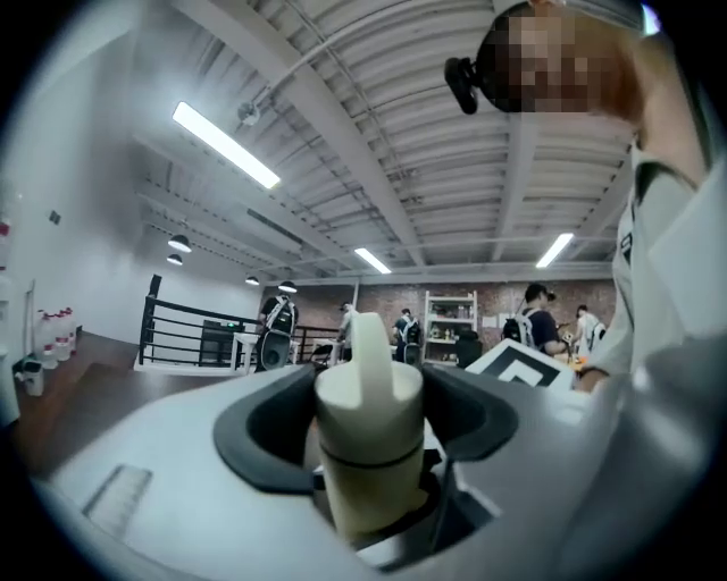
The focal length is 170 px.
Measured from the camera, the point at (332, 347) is 2.70 m away.
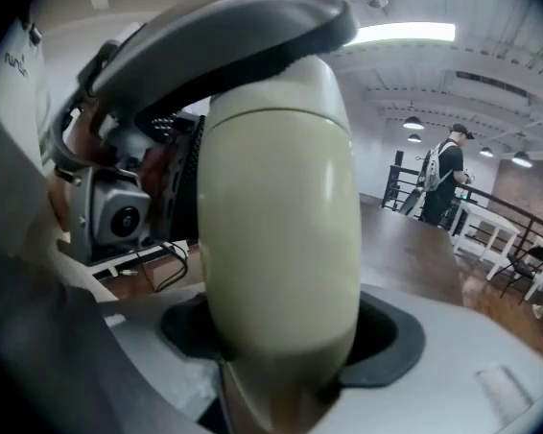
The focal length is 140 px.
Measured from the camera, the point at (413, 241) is 0.50 m away.
